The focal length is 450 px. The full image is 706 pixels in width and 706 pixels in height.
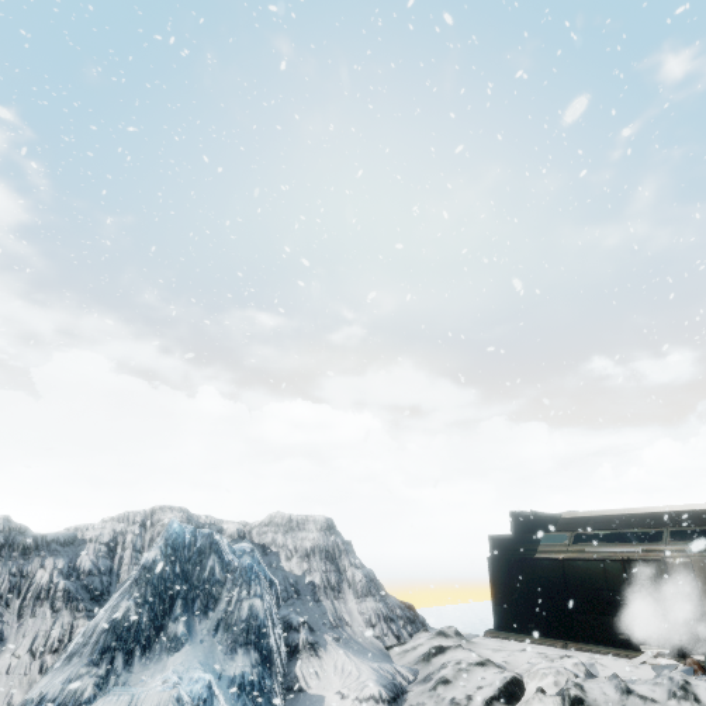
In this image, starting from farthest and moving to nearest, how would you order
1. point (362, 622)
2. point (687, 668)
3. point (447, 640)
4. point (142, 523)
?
point (142, 523) → point (362, 622) → point (447, 640) → point (687, 668)

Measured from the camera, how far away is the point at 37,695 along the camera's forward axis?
12.3 metres

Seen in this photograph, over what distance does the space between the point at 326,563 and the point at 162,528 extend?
733 centimetres

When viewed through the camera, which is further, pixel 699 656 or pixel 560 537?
pixel 560 537

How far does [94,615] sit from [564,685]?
586 inches

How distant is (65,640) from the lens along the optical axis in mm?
14839

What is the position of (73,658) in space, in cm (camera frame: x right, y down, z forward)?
(-769, 851, 1337)

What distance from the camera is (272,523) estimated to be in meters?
21.9

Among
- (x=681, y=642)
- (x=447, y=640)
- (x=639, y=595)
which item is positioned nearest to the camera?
(x=681, y=642)

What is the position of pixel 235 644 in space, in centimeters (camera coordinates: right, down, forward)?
(-349, 888, 1429)

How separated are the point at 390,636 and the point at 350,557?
12.1 feet

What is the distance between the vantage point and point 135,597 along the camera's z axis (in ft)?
49.0

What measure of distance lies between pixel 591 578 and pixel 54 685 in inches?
664

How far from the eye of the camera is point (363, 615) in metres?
18.4

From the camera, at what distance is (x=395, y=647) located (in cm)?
1727

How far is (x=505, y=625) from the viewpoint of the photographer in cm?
1865

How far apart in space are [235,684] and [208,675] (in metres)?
1.05

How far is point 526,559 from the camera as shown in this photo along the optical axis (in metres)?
18.6

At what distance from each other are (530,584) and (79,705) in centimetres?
1531

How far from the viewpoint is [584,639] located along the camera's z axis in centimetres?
1611

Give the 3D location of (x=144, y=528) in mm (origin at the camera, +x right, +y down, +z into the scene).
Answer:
(-8955, 7606, 20446)

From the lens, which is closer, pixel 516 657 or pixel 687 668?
pixel 687 668
